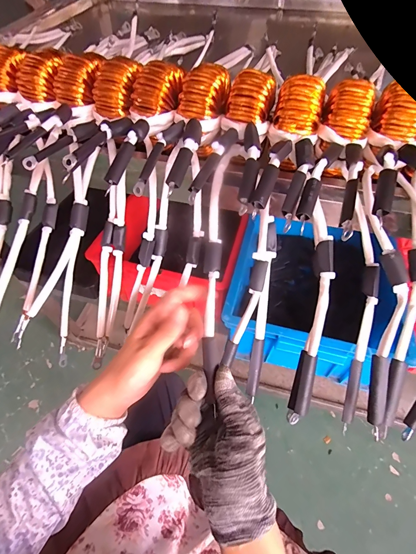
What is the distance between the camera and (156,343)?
0.908ft

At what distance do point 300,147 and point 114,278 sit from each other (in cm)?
25.6

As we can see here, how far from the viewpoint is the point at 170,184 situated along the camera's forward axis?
10.82 inches

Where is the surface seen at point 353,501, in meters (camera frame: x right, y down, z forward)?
(0.469, 0.723, 0.950)

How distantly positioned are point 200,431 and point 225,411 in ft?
0.14

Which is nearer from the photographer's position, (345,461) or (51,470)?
(51,470)

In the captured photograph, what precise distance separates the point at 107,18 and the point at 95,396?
3.771 feet

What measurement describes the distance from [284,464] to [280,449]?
0.05 meters

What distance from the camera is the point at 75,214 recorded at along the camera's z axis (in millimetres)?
349

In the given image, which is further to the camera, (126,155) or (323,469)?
(323,469)

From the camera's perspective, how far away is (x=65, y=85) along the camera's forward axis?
1.187 feet

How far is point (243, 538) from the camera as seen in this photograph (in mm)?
225

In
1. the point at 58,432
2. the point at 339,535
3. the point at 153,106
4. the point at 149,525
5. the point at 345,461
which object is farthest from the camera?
the point at 345,461

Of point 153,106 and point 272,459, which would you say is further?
point 272,459

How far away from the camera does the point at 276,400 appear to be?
111.7 cm

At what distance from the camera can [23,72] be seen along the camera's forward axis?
366mm

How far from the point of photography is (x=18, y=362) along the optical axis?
1218mm

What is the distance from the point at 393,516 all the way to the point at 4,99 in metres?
1.41

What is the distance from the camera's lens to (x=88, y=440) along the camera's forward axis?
0.28 metres

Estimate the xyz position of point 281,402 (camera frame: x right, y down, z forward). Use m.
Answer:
(0.275, 0.471, 1.106)

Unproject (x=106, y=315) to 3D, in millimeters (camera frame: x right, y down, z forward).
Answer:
(-127, 48, 368)

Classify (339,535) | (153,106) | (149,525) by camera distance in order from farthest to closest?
(339,535), (149,525), (153,106)

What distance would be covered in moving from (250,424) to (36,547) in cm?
24.3
